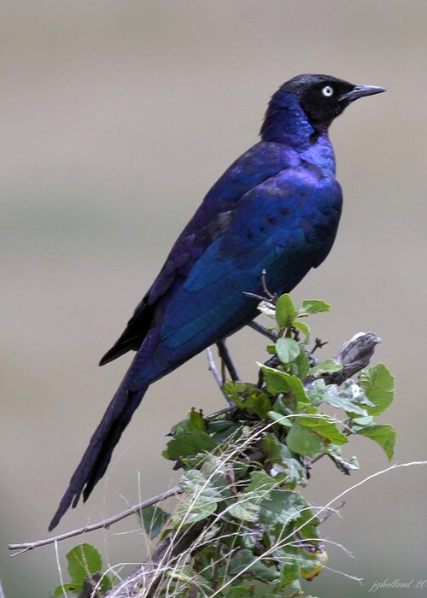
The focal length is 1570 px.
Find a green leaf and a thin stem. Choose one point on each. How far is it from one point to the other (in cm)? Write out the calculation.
Green leaf: at (282, 507), depth ≈ 83.8 cm
Thin stem: at (96, 525), depth ≈ 85.4 cm
Gap in the image plane ≈ 10.1 cm
Depth gap = 85.4 - 83.8 = 1.6 cm
Distance = sqrt(gap in the image plane^2 + depth gap^2) = sqrt(10.1^2 + 1.6^2) = 10.2 cm
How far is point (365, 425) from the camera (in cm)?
86.2
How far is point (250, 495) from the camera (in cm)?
83.1
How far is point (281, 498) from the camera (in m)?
0.840
